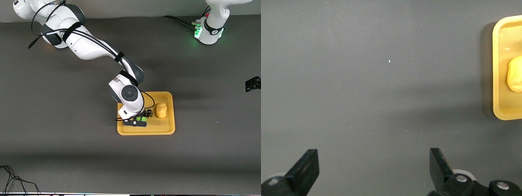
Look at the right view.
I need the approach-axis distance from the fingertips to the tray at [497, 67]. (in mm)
325 mm or so.
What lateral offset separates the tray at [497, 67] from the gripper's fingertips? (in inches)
Probably 11.4 in right.
